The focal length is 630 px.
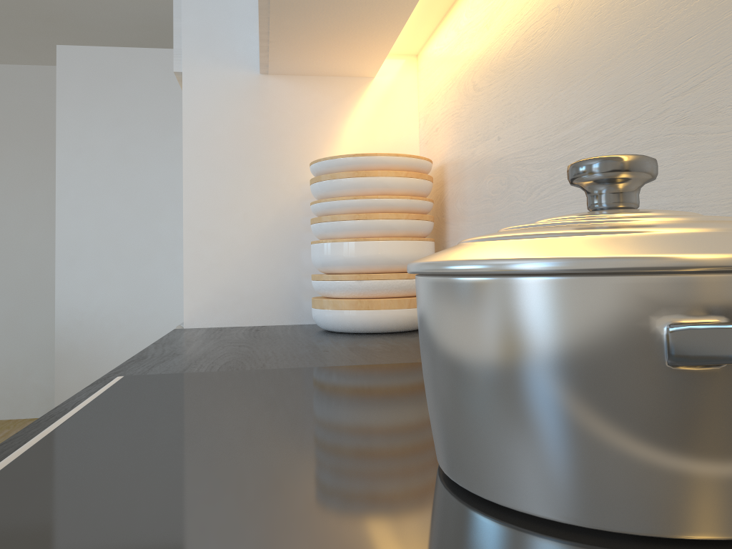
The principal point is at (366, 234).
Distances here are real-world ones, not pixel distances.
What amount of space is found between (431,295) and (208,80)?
1271 millimetres

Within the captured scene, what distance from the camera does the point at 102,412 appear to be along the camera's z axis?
1.90ft

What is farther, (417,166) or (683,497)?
(417,166)

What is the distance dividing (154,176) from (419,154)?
2526 millimetres

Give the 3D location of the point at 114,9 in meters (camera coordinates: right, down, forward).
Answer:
(-1.55, -1.39, 3.90)

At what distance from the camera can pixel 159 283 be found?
3.66m

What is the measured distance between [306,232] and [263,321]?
0.76ft

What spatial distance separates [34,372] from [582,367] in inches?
208

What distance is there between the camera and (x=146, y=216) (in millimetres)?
3674

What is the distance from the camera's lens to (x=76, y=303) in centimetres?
359

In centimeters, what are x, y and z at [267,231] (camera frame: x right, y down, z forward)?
(-23, -1, 150)

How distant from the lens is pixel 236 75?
1.51m

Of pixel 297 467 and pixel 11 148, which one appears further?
pixel 11 148

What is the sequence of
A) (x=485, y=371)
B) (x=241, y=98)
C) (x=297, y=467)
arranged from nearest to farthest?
(x=485, y=371) → (x=297, y=467) → (x=241, y=98)

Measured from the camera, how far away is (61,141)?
3622 mm

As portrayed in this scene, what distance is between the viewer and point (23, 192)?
485 centimetres

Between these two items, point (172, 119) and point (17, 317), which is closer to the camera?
point (172, 119)

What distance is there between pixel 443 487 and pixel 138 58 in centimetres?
381

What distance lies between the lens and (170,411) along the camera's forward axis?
577 mm

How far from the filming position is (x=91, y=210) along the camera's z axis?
3.63 meters

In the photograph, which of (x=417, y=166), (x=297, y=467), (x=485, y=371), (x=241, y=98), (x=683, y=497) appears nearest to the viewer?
(x=683, y=497)

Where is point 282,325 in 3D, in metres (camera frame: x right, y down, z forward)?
(-0.20, 0.21, 1.48)

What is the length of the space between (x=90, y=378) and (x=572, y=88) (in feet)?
11.4
